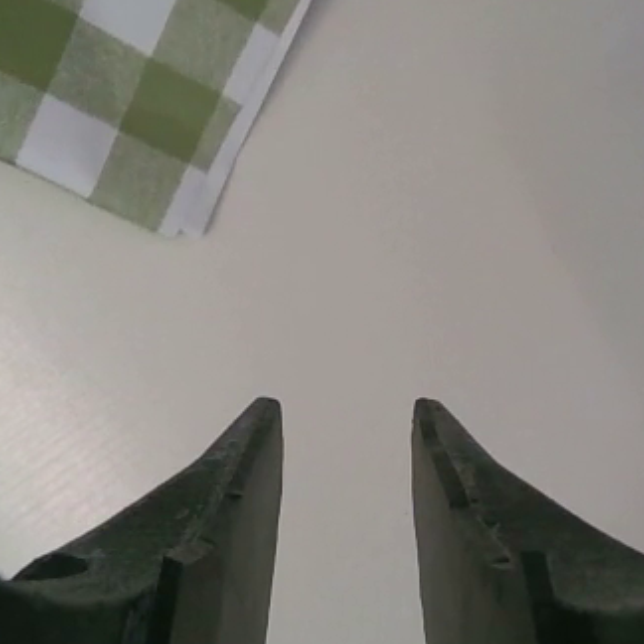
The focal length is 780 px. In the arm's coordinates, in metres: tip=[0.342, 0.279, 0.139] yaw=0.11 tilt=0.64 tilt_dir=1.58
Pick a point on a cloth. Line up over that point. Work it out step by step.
Cloth: at (84, 10)
Going straight down, the gripper lands at: (318, 279)
Error right in the image: about -0.073 m
Error up in the image: about 0.088 m
Image right, in the arm's axes = (cos(yaw), sin(yaw)) = (cos(0.11), sin(0.11)) = (0.994, 0.110)
Image up, in the arm's axes = (-sin(yaw), cos(yaw)) = (-0.110, 0.994)
Move = error right * image right + error up * image up = -0.073 * (0.994, 0.110) + 0.088 * (-0.110, 0.994) = (-0.082, 0.079) m
Target = tip + move = (0.342, 0.279) + (-0.082, 0.079) = (0.260, 0.358) m
Distance to move = sqrt((-0.082)^2 + 0.079^2) = 0.114 m
Lined up before moving (within 0.02 m)? 0.114 >= 0.02, so no
